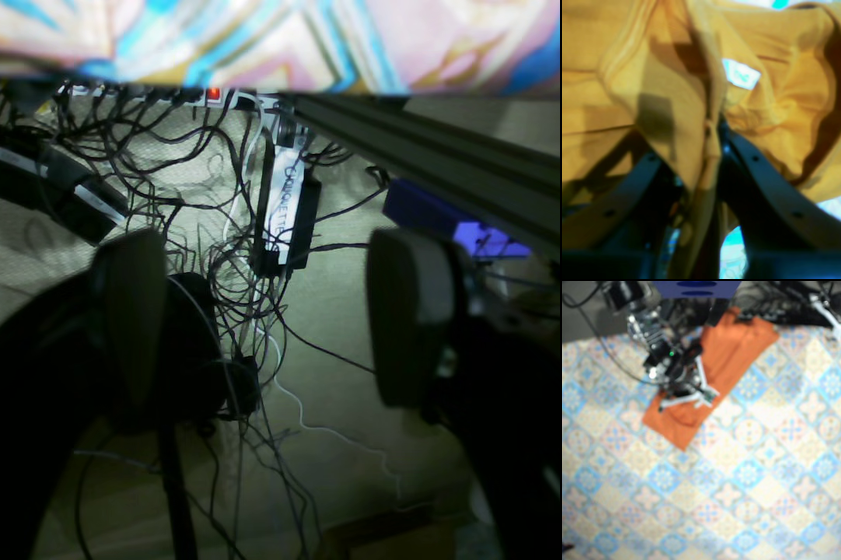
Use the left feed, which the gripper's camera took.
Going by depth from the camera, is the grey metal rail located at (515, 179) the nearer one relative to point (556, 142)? Yes
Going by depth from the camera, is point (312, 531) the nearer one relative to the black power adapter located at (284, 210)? No
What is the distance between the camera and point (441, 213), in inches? About 15.1 inches
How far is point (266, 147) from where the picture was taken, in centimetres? About 84.5 centimetres
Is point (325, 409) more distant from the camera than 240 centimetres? No
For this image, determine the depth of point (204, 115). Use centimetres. About 78.5 centimetres
